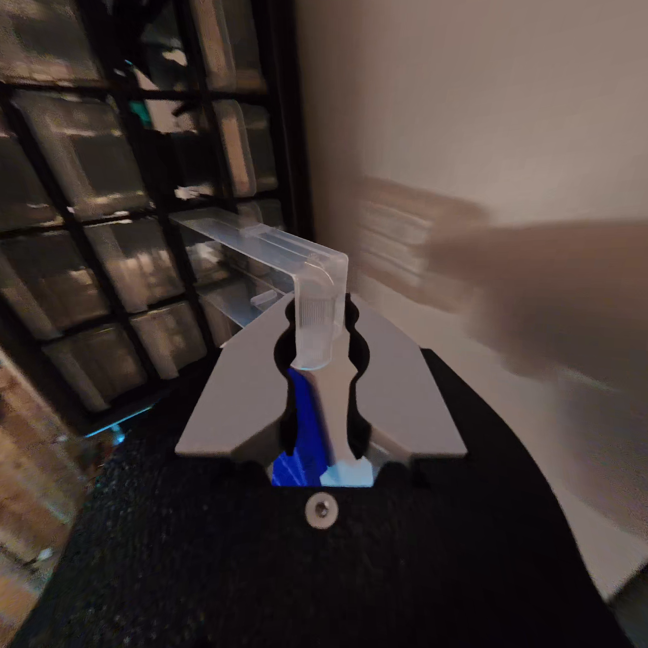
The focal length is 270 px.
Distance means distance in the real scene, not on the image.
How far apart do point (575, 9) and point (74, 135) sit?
213mm

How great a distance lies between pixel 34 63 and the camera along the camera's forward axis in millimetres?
125

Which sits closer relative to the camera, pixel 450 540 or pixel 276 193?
pixel 450 540

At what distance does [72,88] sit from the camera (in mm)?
134

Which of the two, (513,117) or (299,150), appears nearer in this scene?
(513,117)

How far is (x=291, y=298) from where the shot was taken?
0.123 metres

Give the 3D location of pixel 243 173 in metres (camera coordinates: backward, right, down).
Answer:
(-0.190, -0.056, -0.105)

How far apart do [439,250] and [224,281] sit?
15.6 cm

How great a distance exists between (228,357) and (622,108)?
14.6cm

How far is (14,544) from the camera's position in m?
3.534

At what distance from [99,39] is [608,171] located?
0.227m

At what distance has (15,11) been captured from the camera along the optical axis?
0.116 meters

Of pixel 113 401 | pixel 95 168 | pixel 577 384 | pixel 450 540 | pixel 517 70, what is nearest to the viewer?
pixel 450 540

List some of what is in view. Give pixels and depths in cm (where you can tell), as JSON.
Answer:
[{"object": "black cabinet", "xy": [115, 217], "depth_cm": 16.2}, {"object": "clear plastic drawer", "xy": [259, 252]}, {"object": "plain light wall", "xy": [456, 105], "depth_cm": 11.8}]

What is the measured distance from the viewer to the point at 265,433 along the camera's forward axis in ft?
0.222

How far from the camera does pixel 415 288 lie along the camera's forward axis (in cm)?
17.3

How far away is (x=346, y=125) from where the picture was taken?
0.169 meters

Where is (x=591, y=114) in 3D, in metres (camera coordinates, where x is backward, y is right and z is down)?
(-0.089, 0.087, -0.068)
